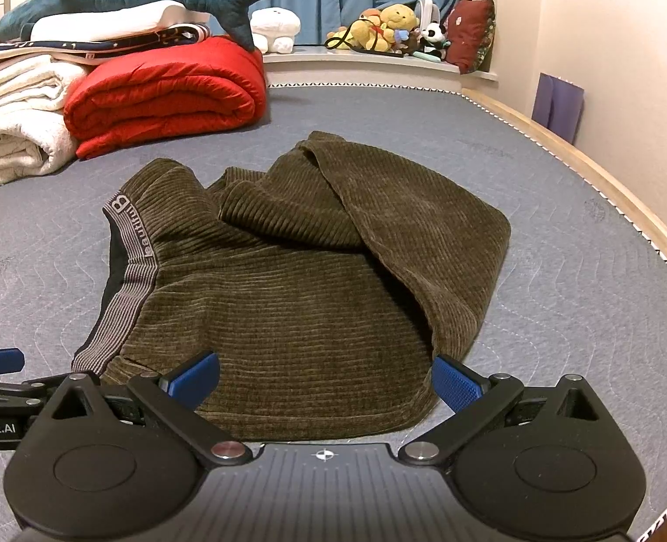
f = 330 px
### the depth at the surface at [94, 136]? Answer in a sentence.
The surface at [94, 136] lies at roughly 69.7 centimeters from the camera.

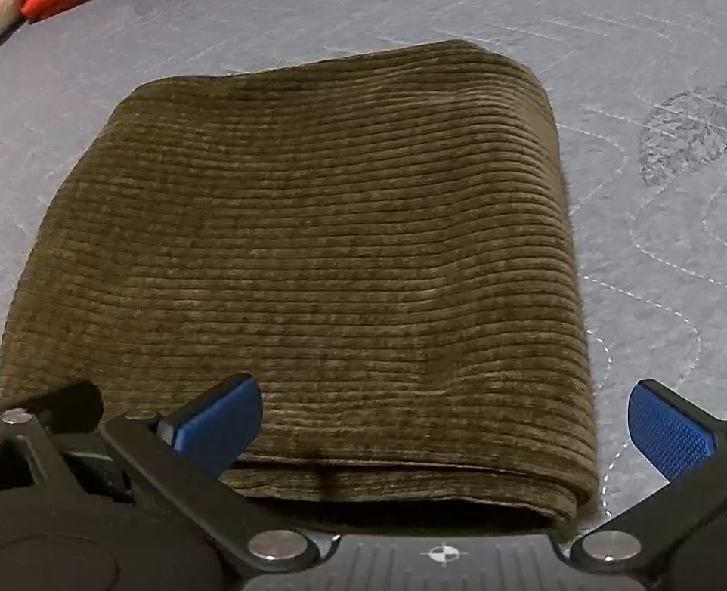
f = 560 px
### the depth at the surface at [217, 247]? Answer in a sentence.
The surface at [217, 247] lies at roughly 30.3 centimeters from the camera.

